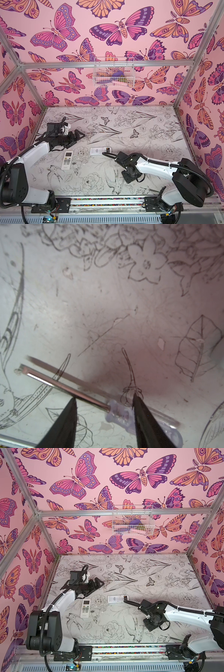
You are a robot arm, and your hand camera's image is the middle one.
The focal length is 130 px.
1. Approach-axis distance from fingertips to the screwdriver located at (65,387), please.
0.4 inches
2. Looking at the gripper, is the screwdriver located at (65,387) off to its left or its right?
left
